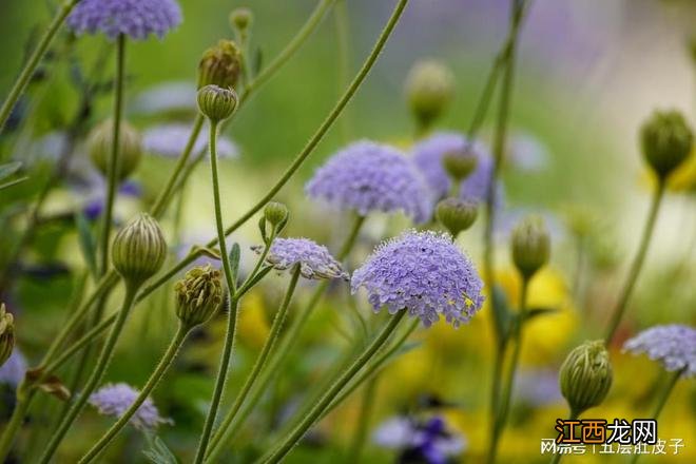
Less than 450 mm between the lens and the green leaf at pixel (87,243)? No
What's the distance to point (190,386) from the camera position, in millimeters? 824
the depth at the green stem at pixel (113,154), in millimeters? 663
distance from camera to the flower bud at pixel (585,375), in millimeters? 627
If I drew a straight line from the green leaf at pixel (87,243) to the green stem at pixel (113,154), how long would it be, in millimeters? 36
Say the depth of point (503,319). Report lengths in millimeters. 748
